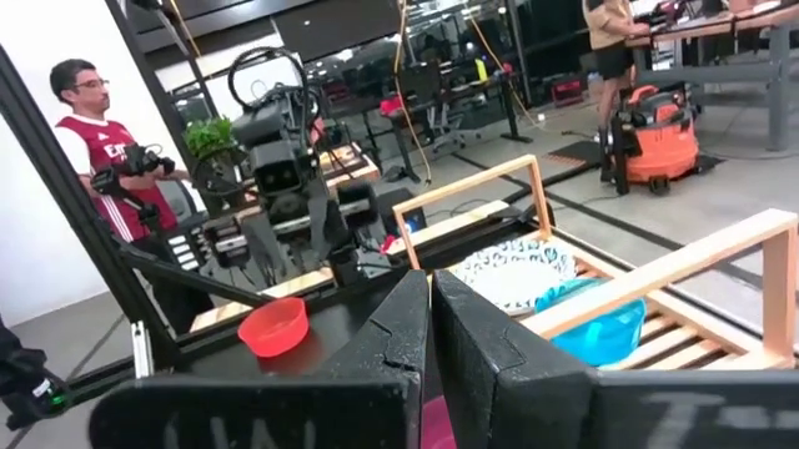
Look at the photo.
Identify whether the blue bowl seen at (x=601, y=342) is left or right of the gripper in the image.
Right.

What distance is the blue bowl seen at (x=601, y=342) from the camera at? I need it in m.
0.414 m.

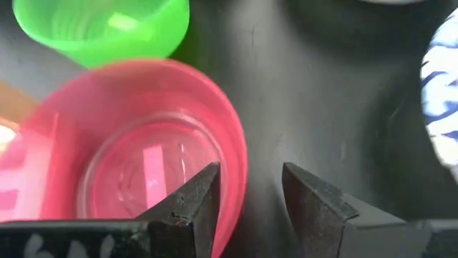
Identify whether the small red plastic bowl seen at (x=142, y=119) is left or right of the gripper in the image.
Left.

What distance is the small red plastic bowl seen at (x=142, y=119) from the camera at? I need it in m.
0.158 m.

